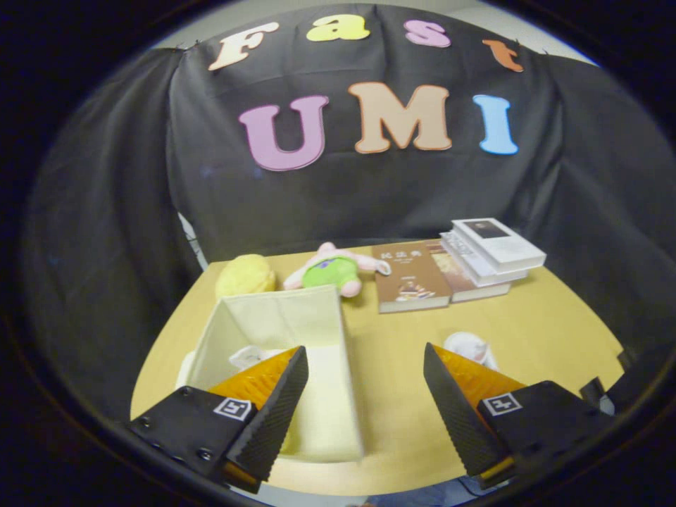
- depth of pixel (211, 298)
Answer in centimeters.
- It's about 62.3 centimeters away.
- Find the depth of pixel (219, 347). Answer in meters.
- Around 0.297 meters.
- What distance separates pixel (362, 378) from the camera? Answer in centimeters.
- It's about 34.5 centimeters away.
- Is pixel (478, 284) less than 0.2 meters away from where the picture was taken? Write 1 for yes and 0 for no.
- 0
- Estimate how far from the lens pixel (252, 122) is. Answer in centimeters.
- Depth: 66.0 centimeters.
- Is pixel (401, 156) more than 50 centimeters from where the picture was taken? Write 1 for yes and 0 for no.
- 1
